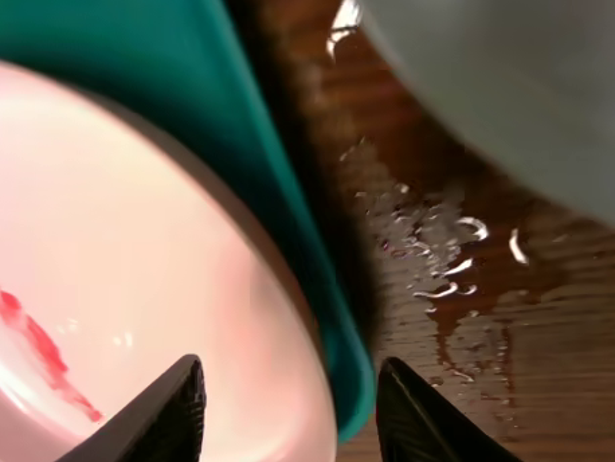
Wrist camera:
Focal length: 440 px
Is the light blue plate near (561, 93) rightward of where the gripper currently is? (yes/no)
yes
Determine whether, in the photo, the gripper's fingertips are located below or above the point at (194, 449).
above
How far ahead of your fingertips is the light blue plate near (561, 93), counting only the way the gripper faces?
approximately 2.3 cm
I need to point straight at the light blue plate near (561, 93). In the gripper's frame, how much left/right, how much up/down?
right 5.8 cm and up 5.8 cm
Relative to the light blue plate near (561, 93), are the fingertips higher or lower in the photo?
lower
